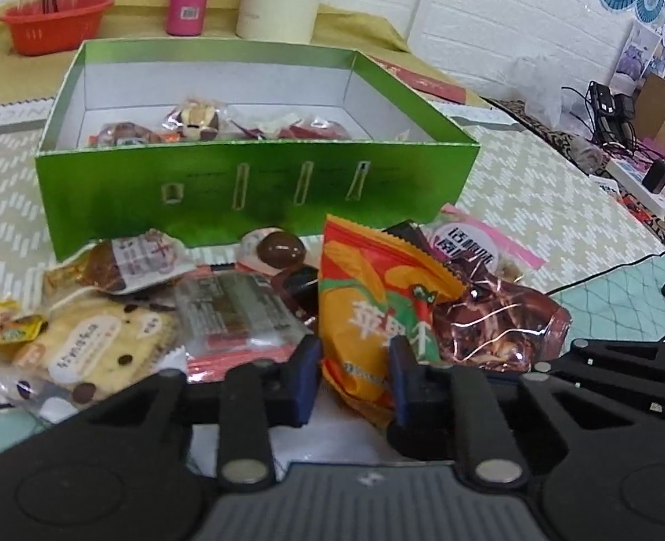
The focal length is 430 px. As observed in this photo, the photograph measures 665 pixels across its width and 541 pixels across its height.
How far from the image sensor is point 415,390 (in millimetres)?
99

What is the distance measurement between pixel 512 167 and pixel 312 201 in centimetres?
29.2

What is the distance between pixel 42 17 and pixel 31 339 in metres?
0.481

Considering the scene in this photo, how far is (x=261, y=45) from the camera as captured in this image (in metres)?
0.368

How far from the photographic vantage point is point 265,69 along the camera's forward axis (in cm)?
38.6

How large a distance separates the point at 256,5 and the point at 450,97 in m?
0.341

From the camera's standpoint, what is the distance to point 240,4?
60.7 cm

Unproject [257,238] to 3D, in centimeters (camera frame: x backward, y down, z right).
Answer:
(-25.0, -1.8, -4.4)

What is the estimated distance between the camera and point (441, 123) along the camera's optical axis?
31.4cm

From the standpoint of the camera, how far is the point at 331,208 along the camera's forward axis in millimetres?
268

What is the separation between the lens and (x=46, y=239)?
222mm

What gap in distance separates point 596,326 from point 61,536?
1.062 feet

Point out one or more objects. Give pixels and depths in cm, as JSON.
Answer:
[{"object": "green box", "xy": [255, 197], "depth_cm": 23.9}]

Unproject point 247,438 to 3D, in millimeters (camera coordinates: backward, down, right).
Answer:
(-72, 30, -15)

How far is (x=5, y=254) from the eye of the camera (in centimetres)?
20.4

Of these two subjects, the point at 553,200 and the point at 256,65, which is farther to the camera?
the point at 553,200

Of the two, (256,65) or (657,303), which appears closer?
(657,303)

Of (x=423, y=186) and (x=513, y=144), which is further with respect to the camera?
(x=513, y=144)
